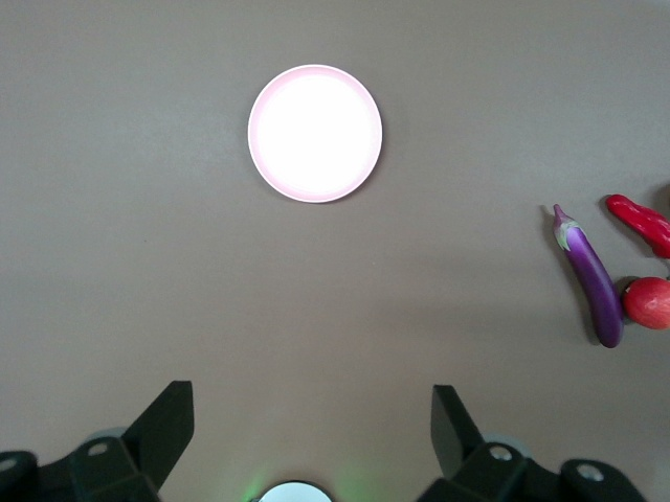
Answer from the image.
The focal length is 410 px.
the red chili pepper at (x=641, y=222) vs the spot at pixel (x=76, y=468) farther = red chili pepper at (x=641, y=222)
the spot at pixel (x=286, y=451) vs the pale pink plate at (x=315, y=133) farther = spot at pixel (x=286, y=451)
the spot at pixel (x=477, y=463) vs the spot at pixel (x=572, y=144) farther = spot at pixel (x=572, y=144)
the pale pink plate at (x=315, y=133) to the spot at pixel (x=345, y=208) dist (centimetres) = 12.3
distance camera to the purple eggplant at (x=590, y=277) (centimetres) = 61.5
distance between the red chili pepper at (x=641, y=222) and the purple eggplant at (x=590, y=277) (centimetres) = 11.1
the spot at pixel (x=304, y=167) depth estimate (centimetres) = 62.1
